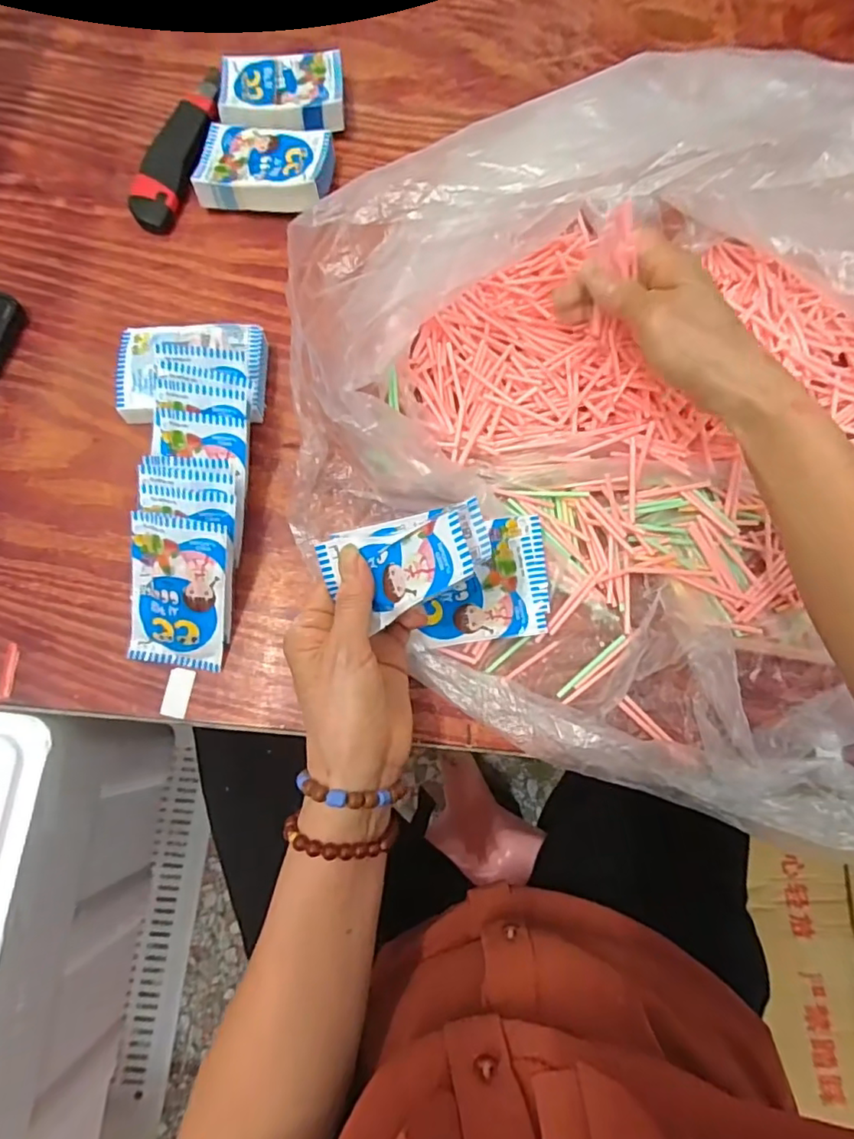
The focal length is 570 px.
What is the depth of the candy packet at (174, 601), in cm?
38.3
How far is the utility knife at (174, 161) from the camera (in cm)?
49.8
